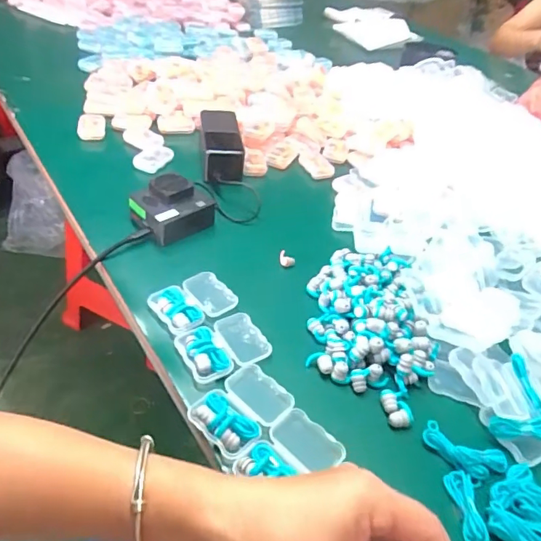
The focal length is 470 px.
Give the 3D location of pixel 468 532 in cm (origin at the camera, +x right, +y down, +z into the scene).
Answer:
(14.1, 18.6, 34.4)

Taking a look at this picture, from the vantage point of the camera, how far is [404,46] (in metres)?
1.123

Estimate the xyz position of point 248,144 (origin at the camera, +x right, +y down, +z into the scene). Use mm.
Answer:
(-33, -189, 704)

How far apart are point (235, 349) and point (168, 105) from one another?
0.473m

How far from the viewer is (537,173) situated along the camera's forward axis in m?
0.705

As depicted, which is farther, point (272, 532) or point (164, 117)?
point (164, 117)

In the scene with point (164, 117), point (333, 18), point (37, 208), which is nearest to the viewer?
point (164, 117)

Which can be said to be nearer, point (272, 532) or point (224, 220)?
point (272, 532)

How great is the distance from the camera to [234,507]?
0.246 metres

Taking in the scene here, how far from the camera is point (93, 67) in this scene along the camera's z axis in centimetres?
86.5

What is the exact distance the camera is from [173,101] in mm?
743

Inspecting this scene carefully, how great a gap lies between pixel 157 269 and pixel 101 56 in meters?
0.591

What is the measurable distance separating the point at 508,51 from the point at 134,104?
39.90 inches

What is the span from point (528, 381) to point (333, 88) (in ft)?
1.958

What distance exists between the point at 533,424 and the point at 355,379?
5.82 inches

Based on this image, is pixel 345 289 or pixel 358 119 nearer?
pixel 345 289

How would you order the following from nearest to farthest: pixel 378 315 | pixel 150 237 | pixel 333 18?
pixel 378 315, pixel 150 237, pixel 333 18

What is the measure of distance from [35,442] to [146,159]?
452 millimetres

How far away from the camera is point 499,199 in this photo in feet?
2.163

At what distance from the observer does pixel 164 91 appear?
0.772 m

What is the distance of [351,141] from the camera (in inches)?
29.03

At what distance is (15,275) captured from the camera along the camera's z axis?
4.850ft

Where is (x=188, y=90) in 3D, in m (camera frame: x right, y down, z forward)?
(-0.134, -0.293, 0.760)
